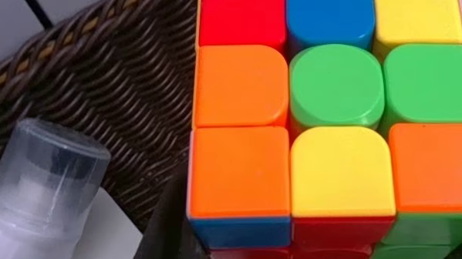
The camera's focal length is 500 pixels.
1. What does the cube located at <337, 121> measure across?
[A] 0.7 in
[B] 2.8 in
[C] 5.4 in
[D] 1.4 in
[A]
